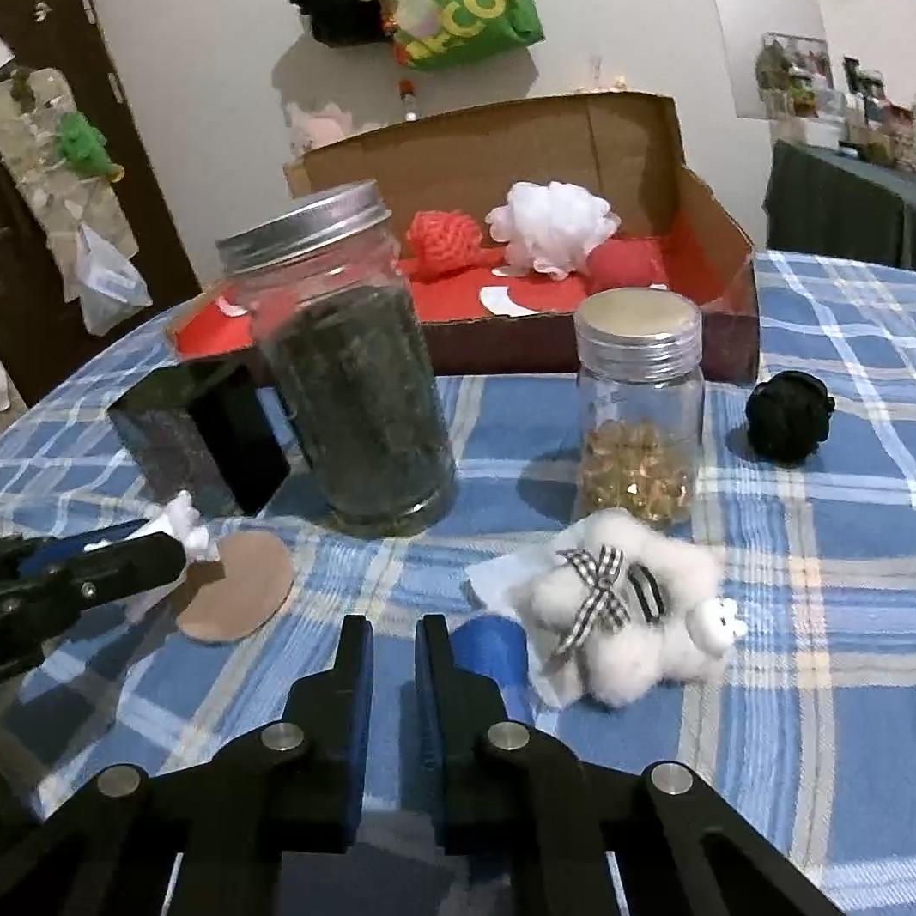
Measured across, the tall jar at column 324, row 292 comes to 0.052 m.
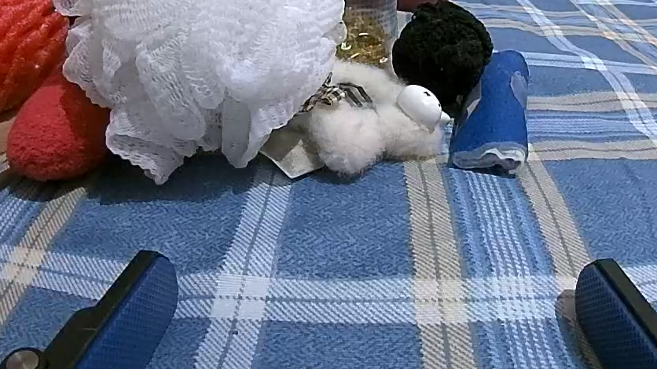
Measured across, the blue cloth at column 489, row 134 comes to 0.023 m.
